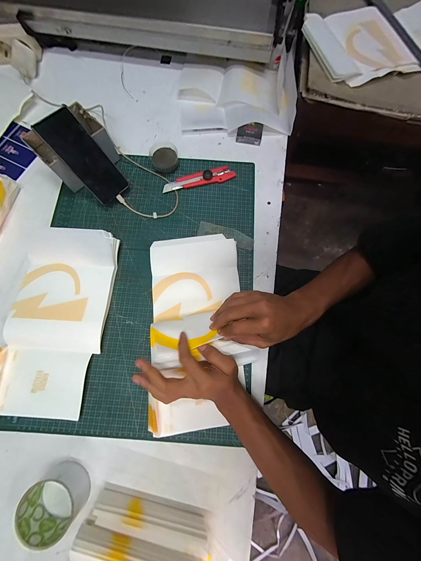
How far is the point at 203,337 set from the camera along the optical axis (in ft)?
1.070

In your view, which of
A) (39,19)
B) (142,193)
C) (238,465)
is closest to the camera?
(238,465)

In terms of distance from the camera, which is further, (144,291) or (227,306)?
(144,291)

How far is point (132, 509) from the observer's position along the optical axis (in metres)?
0.318

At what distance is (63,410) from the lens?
1.193 ft

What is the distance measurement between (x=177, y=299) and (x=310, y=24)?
0.667m

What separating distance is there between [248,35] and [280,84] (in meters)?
0.131

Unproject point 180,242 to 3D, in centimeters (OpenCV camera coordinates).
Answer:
(-6.2, -7.8, 42.7)

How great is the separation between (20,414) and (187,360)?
13.21 inches

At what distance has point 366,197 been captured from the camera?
1229 mm

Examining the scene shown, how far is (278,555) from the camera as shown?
2.911ft

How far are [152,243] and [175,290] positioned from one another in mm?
116

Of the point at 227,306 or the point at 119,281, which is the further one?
the point at 119,281

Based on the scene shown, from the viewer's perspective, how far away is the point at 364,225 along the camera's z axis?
1.216m

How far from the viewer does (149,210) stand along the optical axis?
0.466 m

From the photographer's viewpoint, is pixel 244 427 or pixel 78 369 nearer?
pixel 244 427

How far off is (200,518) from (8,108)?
0.981 m

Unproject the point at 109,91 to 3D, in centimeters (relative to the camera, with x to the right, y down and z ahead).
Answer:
(-27.0, -50.5, 54.9)

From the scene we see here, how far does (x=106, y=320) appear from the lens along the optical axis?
0.407 metres

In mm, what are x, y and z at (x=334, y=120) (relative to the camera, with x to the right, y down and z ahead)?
(293, -376, 484)

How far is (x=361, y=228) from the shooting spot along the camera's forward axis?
1.216 m

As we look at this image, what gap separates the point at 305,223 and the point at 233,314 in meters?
1.115

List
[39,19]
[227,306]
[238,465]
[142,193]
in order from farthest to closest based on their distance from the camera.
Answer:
[39,19] → [142,193] → [238,465] → [227,306]
